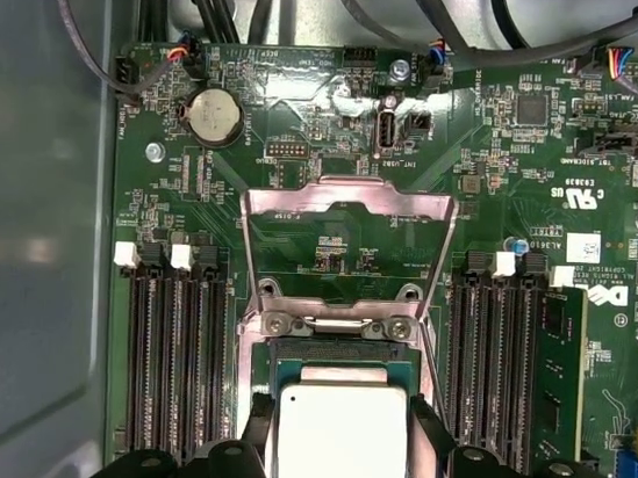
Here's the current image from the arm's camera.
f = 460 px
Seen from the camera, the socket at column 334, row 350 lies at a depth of 15.6 cm.
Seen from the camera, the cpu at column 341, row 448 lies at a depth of 14.5 cm.
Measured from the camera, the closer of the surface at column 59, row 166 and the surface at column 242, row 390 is the surface at column 59, row 166.
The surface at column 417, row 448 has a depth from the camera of 13.2 cm.
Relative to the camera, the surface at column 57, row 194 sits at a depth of 14.8 cm.
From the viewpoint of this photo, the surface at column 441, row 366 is 17.8 cm away.
